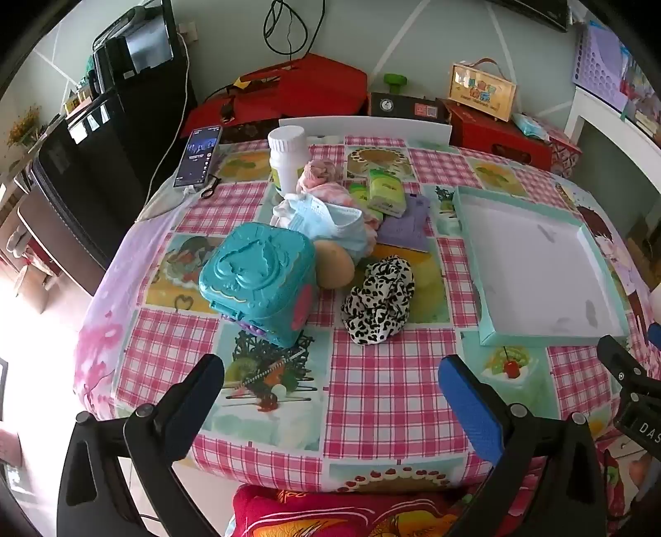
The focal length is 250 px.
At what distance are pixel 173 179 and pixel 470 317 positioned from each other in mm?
563

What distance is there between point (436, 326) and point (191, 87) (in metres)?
0.921

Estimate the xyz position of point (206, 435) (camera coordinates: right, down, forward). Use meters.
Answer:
(-0.110, 0.136, 0.179)

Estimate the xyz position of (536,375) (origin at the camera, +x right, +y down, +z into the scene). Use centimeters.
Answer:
(21.6, 9.5, 18.5)

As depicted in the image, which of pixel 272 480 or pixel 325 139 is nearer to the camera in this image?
pixel 272 480

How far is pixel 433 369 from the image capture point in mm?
209

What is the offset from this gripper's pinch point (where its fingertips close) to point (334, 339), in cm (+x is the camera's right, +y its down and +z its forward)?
(0.5, 1.8, 10.5)

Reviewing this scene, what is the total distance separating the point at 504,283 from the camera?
0.250 meters

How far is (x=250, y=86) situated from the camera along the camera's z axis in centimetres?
55.5

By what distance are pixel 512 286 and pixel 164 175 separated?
74.6 centimetres

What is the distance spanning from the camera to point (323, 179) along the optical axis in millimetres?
296

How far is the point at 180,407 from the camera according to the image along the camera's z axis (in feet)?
0.203

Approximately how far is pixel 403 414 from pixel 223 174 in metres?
0.465

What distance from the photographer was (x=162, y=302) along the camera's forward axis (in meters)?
0.261

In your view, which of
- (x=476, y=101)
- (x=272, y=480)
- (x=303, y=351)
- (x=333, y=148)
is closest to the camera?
(x=272, y=480)

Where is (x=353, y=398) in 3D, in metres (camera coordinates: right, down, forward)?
(0.021, 0.097, 0.199)

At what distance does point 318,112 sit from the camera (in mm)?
480

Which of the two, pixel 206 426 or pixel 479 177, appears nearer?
pixel 206 426

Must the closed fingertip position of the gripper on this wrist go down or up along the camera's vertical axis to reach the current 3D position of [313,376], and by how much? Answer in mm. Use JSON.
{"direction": "down", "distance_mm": 47}

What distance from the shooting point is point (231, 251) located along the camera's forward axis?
0.186 m

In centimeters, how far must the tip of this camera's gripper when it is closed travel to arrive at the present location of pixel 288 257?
8.1

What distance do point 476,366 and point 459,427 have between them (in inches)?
2.49

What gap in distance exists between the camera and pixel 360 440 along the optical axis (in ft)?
0.576

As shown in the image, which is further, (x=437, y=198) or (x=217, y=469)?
(x=437, y=198)

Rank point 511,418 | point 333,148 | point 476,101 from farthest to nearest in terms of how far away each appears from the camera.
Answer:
point 476,101, point 333,148, point 511,418

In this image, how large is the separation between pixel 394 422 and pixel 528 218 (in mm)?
375

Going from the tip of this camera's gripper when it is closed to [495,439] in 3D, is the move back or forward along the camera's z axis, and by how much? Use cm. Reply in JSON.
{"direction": "back", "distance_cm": 7.7}
